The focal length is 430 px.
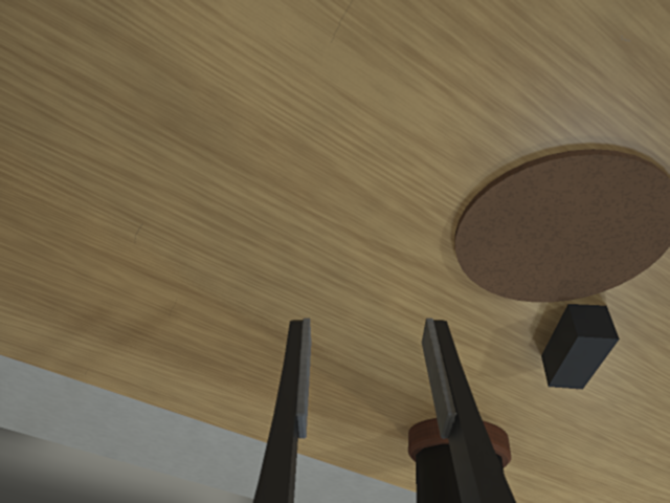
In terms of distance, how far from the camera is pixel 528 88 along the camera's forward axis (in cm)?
16.0

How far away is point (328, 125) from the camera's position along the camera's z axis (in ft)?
0.594

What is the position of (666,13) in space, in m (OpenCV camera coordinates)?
(0.106, -0.076, 0.137)

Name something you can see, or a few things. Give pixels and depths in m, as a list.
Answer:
- block (579, 346): 0.236 m
- coaster (565, 225): 0.199 m

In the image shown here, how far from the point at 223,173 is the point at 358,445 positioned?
34.9 cm

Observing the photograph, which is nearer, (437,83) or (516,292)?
(437,83)

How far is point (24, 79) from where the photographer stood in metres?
0.183

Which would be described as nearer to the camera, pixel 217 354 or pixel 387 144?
pixel 387 144

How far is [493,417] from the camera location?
36.1 centimetres

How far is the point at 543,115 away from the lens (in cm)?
16.6

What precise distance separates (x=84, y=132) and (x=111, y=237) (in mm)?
72

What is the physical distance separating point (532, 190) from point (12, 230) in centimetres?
29.0

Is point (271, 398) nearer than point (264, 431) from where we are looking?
Yes

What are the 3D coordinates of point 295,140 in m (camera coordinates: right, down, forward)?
(-0.017, -0.048, 0.189)

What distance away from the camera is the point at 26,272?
0.291 m

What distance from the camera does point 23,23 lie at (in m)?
0.166

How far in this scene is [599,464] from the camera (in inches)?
15.97

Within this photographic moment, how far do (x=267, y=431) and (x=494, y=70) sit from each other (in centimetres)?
40.9
